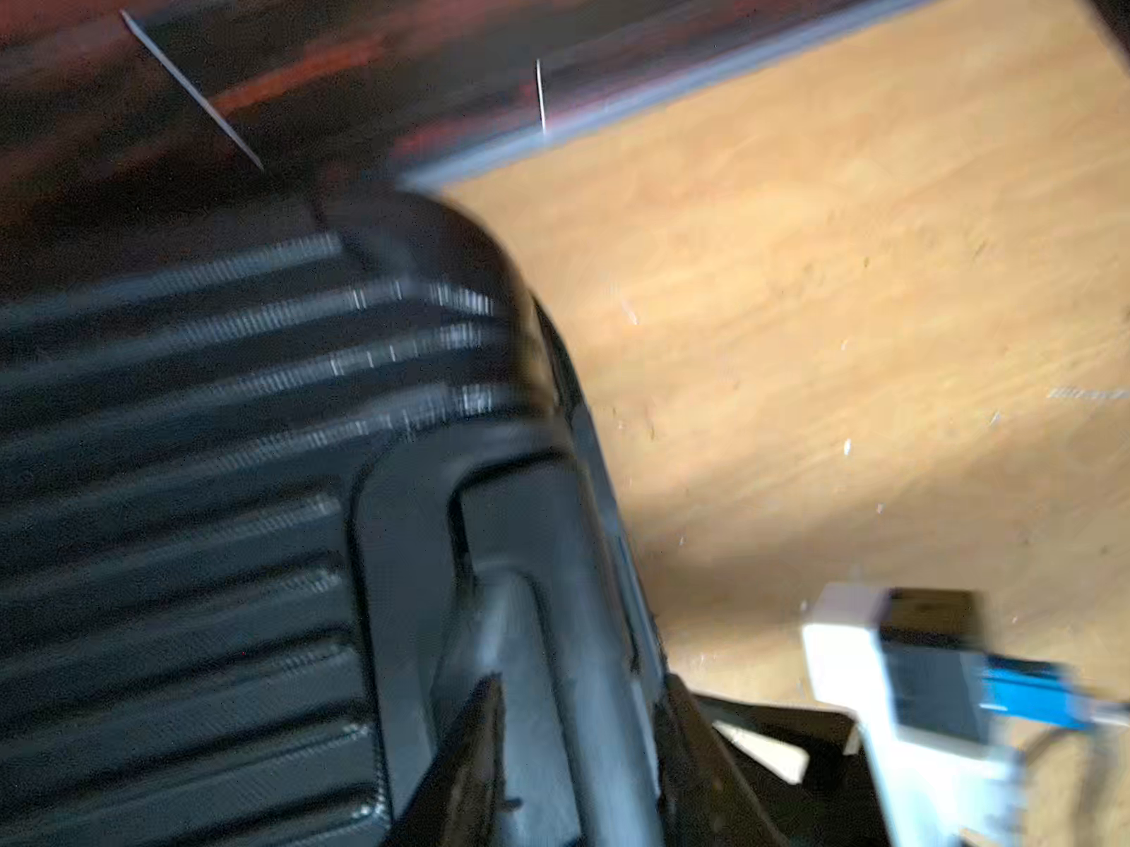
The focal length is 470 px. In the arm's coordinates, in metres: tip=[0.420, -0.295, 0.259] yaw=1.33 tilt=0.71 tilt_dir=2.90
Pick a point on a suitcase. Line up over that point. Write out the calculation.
Suitcase: at (131, 478)
Where the gripper would land: (559, 590)
Offset right in the image ≈ -0.125 m
Offset up in the image ≈ 0.045 m
Image right, in the arm's axes = (cos(yaw), sin(yaw)) = (cos(1.33), sin(1.33)) = (0.238, 0.971)
Image up, in the arm's axes = (-sin(yaw), cos(yaw)) = (-0.971, 0.238)
Move = offset right × image right + offset up × image up = -0.125 × (0.238, 0.971) + 0.045 × (-0.971, 0.238) = (-0.073, -0.111) m
New position = tip + move = (0.420, -0.295) + (-0.073, -0.111) = (0.347, -0.406) m
Distance to move = √((-0.073)² + (-0.111)²) = 0.133 m
Lined up to begin with (within 0.02 m)? 0.133 ≥ 0.02, so no
